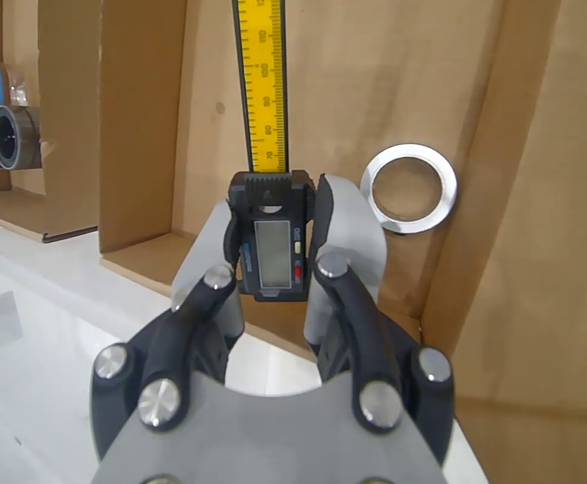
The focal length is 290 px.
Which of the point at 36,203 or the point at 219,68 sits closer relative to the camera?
the point at 219,68

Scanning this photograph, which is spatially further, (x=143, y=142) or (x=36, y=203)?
(x=36, y=203)

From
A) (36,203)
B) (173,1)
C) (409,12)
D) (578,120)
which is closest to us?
(578,120)

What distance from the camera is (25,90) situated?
0.27 m

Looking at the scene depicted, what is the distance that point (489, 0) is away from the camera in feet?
0.43

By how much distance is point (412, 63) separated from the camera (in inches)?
5.92

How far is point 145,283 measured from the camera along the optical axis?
0.581ft

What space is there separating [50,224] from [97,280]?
73mm

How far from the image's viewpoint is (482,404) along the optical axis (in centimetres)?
12.3

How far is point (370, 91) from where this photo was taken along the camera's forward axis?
16.2 centimetres

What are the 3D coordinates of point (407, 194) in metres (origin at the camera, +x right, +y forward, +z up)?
(0.066, 0.171, 0.027)

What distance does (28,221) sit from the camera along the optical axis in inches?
9.25

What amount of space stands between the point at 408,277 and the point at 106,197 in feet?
0.66

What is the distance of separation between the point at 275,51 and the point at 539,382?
0.502 ft

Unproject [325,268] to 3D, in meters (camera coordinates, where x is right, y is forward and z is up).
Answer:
(0.009, 0.089, -0.008)

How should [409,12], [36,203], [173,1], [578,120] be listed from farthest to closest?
[36,203] → [173,1] → [409,12] → [578,120]

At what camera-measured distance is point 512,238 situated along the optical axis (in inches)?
4.08

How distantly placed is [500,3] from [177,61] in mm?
201

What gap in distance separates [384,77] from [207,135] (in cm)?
12.8

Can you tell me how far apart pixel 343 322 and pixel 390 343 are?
0.01 m

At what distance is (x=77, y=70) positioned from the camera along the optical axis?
19.6 cm

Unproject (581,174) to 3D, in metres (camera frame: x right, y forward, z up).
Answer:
(0.094, 0.092, 0.021)
